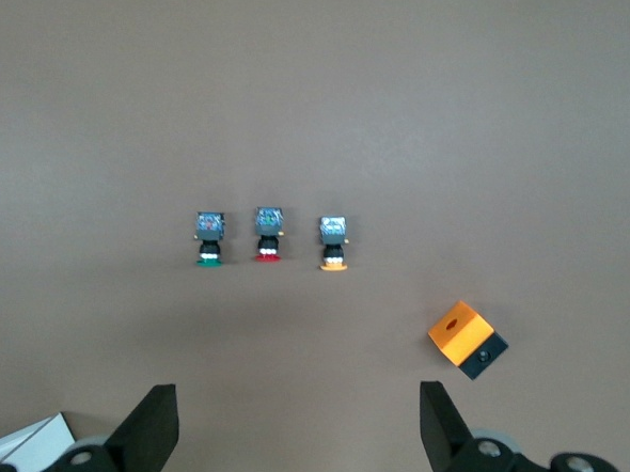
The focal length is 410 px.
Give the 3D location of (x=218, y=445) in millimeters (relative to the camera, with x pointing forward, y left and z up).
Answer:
(667, 157, -341)

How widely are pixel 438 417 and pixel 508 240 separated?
55.9 centimetres

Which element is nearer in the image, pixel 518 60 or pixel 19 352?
pixel 518 60

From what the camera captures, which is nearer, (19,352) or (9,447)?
(9,447)

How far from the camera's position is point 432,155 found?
1.993 ft

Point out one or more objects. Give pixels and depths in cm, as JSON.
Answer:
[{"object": "orange block", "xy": [467, 341], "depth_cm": 55.4}]

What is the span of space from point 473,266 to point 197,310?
16.96 inches

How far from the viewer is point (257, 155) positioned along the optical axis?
2.018 feet

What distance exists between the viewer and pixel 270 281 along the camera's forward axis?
0.64m

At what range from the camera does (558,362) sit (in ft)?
2.09

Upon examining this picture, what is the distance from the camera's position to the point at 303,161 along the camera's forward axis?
0.61m

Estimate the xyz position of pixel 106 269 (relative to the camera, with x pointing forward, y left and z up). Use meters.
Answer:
(0.640, 0.321, -0.052)

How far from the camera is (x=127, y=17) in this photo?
0.60 metres

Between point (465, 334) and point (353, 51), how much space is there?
16.87 inches

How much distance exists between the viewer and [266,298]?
63.9 centimetres

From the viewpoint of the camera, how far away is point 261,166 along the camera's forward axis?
61.7 cm

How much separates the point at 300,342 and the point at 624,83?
615 mm
